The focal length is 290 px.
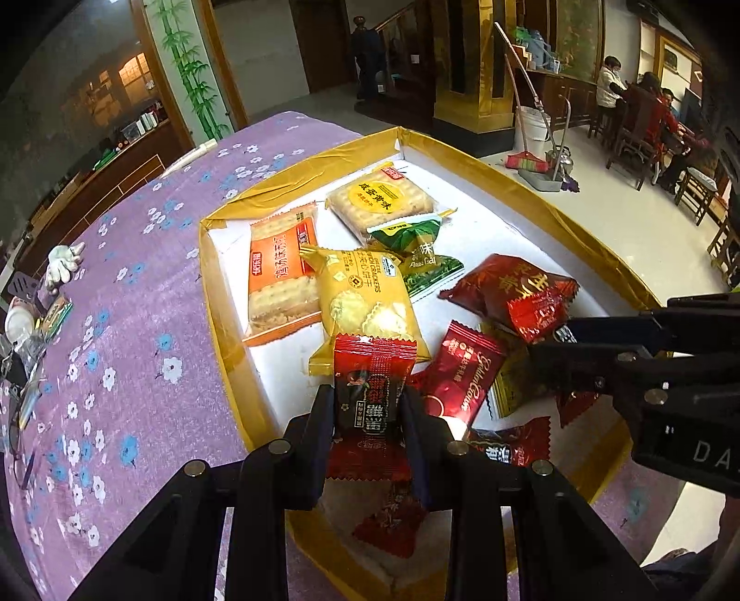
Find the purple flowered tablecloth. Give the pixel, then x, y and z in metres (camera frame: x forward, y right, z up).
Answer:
(139, 324), at (0.218, -0.226, -0.005)

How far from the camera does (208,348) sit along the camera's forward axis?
0.637ft

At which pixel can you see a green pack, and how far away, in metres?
(416, 250), 0.172 metres

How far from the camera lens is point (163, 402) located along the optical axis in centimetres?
17.2

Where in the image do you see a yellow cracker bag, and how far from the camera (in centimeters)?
[366,301], 14.7 centimeters

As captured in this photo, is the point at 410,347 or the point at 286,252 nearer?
the point at 410,347

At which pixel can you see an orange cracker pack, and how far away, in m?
(282, 278), 0.191 m

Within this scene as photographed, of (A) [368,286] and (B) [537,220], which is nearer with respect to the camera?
(A) [368,286]

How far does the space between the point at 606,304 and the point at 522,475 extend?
0.16 metres

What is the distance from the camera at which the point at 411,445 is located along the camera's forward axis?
0.09m

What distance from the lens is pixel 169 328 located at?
0.21 meters

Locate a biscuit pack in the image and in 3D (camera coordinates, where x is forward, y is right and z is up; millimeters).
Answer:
(384, 204), at (214, 15, 92)

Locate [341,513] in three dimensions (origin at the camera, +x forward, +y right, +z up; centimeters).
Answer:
(12.3, -1.3, -10.2)

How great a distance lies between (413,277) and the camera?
17.2cm

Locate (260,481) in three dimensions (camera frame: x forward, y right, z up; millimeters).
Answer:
(62, -28, -42)

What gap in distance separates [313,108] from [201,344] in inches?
151.03

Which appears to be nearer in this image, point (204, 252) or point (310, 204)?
point (204, 252)

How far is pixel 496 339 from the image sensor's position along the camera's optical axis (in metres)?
0.14

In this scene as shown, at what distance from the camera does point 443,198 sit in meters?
0.24

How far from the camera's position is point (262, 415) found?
0.468 ft

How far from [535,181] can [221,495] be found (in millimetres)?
2029

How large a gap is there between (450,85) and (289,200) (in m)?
2.03
